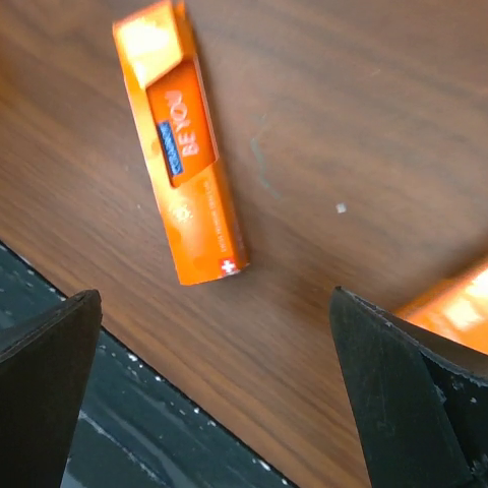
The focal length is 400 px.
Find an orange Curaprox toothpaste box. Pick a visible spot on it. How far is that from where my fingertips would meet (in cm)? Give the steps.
Where the fingertips would meet: at (213, 298), depth ≈ 14.9 cm
Orange Curaprox toothpaste box: at (156, 46), depth ≈ 22.4 cm
Forward = object depth - fingertip depth = 22.4 - 14.9 = 7.5 cm
Right of the fingertips ≈ -3.3 cm
Down from the fingertips ≈ -13.3 cm
Straight-line distance = √(forward² + right² + down²) = √(7.5² + (-3.3)² + (-13.3)²) = 15.6 cm
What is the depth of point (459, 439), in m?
0.070
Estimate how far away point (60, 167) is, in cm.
28.8
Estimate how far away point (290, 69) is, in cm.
23.6
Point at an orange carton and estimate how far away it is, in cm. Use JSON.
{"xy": [481, 309], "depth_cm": 18.7}
